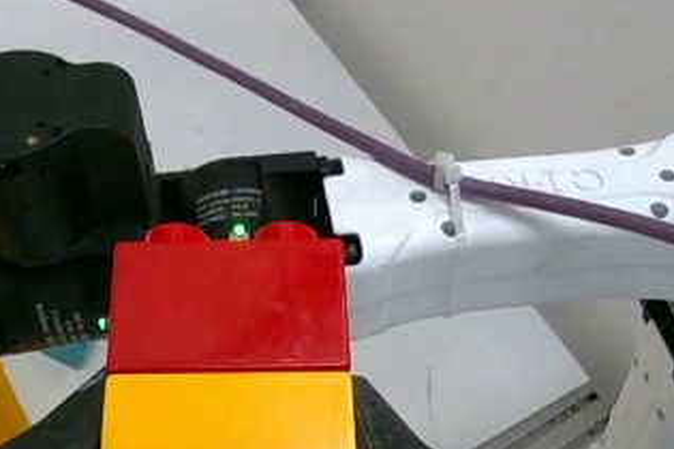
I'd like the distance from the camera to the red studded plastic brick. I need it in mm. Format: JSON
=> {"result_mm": 113}
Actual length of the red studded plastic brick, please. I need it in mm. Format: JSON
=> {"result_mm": 32}
